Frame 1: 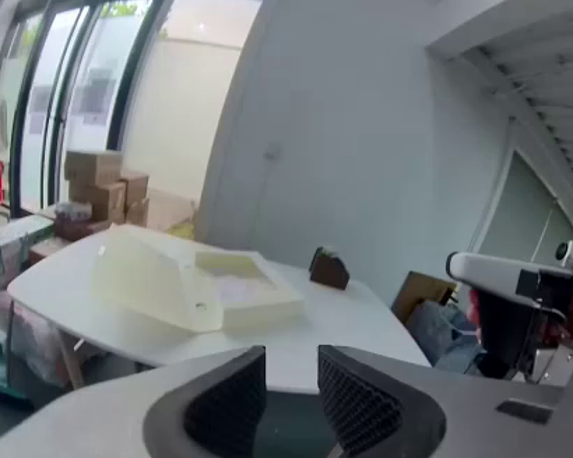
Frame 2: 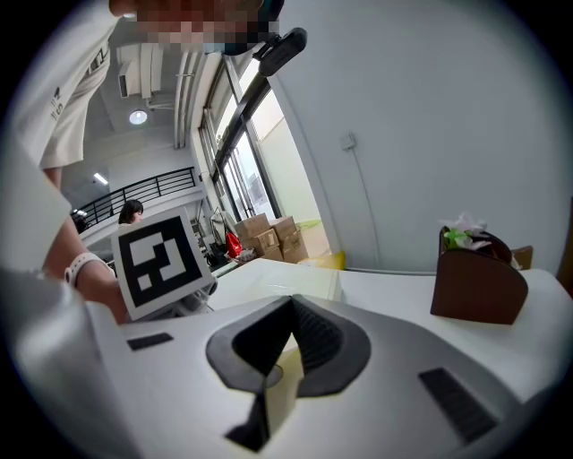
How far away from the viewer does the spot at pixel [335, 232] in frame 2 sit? 958 millimeters
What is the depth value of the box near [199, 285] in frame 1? 577 millimeters
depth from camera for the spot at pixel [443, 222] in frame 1 1502 millimeters
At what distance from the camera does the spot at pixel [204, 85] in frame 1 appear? 1419 millimeters
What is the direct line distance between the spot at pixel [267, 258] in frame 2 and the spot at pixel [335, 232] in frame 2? 594 millimeters
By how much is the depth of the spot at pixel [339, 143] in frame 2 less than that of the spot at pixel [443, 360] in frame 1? 398 millimeters
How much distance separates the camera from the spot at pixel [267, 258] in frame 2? 1136 millimeters
